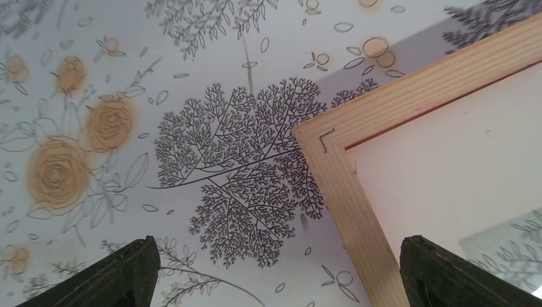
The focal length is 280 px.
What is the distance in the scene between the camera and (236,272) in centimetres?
13.0

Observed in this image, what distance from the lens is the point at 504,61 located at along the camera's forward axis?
3.95 inches

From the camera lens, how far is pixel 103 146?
0.481 ft

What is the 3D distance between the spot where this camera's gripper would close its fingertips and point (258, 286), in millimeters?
44

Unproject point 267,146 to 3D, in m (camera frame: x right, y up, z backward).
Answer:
(-0.002, 0.003, -0.132)

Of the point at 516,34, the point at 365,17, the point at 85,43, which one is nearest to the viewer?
the point at 516,34

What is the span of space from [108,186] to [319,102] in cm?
11.7

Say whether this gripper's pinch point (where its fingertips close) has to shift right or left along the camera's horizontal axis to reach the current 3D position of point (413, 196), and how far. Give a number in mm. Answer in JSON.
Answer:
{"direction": "right", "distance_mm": 59}

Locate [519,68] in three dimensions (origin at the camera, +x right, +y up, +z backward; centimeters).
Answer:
(9.0, 3.1, -10.0)

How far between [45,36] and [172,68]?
0.275 ft

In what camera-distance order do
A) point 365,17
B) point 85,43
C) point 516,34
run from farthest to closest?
1. point 85,43
2. point 365,17
3. point 516,34

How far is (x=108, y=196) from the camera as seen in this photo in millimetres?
144

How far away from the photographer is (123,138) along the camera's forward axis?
0.476 ft

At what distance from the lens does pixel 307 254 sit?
12.5cm

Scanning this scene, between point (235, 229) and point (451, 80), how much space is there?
4.32 inches

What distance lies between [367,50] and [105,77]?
0.137m

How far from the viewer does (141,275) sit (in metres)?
0.085

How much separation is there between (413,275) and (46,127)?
0.626 feet

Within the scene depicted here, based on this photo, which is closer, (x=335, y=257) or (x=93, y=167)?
(x=335, y=257)

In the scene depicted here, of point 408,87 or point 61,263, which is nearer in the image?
point 408,87

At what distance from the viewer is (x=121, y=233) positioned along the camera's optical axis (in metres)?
0.141

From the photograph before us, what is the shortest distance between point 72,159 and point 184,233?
0.076 meters

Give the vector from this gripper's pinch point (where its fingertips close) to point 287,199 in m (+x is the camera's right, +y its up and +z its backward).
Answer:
(0.005, 0.013, -0.033)

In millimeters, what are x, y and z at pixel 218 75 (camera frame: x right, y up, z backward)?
(-27, 39, -139)

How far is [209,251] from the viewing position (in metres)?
0.133

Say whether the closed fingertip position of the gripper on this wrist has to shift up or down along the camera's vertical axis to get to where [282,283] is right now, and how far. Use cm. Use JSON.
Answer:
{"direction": "down", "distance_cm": 2.5}

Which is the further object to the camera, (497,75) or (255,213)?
(255,213)
